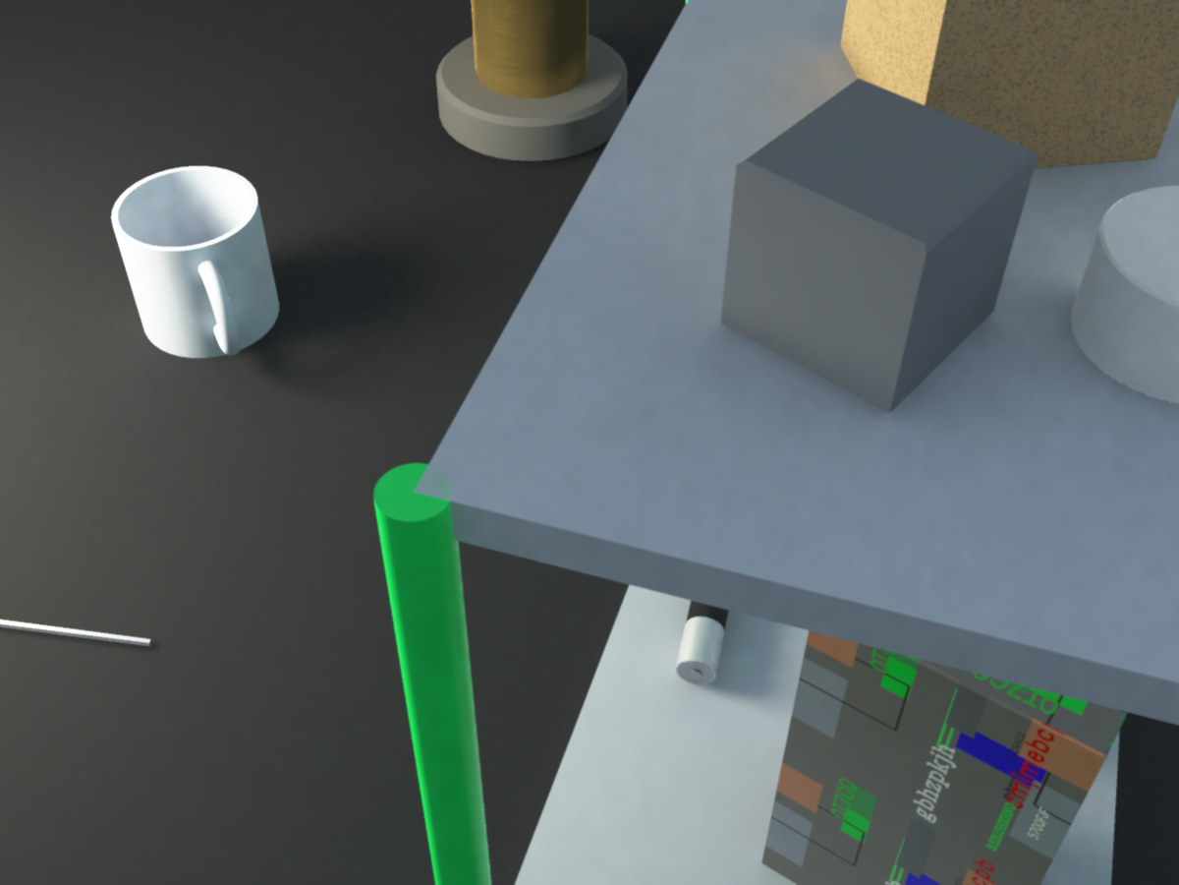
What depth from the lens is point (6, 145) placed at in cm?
94.2

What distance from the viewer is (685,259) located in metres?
0.38

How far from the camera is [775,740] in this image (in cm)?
59.6

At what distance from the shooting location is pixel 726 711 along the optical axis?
60.6cm

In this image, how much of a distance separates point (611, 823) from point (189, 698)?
20.7cm

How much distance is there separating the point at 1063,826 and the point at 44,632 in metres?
0.47

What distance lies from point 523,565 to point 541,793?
128 millimetres

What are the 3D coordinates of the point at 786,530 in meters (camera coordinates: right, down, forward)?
(0.045, 0.020, 0.312)

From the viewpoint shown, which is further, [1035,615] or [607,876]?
[607,876]

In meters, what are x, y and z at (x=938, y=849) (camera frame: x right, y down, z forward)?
(0.122, 0.142, 0.474)

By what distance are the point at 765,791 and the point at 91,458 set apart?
0.40m

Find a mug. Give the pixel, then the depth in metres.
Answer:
(199, 270), 0.742 metres

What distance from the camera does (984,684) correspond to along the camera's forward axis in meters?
0.41

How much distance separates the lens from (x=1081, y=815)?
1.874 feet

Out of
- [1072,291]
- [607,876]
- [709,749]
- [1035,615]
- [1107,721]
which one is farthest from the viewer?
[709,749]

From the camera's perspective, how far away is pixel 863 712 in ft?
1.48

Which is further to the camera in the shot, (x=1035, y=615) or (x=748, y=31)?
(x=748, y=31)

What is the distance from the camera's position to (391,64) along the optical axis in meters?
1.02
